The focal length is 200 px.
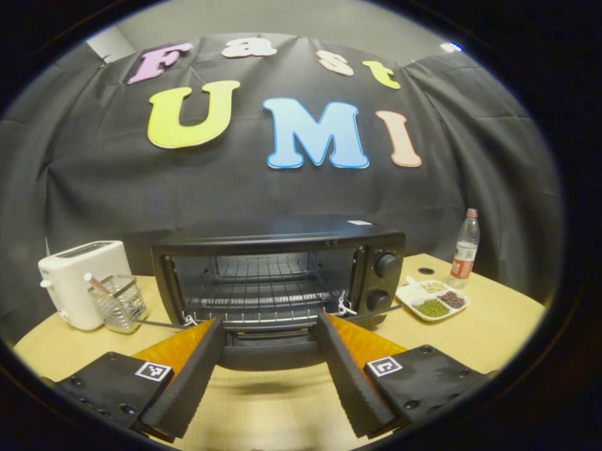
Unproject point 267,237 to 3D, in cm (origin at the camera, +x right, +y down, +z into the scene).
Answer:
(-4.2, 1.8, 25.1)

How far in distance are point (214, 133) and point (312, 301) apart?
1.992ft

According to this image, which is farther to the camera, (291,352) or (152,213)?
(152,213)

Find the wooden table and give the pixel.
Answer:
[477,332]

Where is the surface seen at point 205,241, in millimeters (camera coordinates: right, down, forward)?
(-120, 23, 231)

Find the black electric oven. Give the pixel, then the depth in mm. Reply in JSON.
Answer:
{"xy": [279, 270], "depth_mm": 522}

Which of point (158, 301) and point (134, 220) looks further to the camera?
point (134, 220)

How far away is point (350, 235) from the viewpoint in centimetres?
26.4

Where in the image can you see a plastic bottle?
[464,247]

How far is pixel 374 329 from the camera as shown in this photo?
31.9 centimetres

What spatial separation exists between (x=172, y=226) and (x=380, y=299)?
58.6 cm

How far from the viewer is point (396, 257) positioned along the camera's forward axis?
0.887ft

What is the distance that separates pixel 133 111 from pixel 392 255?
92.3 centimetres

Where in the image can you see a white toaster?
(81, 282)

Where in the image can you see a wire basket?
(117, 303)

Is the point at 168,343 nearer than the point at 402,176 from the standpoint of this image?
Yes

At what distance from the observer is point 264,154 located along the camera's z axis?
1.930ft

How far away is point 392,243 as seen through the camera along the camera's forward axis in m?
0.274

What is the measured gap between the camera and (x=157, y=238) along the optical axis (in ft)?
1.664

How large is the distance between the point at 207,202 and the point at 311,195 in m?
0.326

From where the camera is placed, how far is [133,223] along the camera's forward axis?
475 millimetres

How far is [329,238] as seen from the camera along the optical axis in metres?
0.257
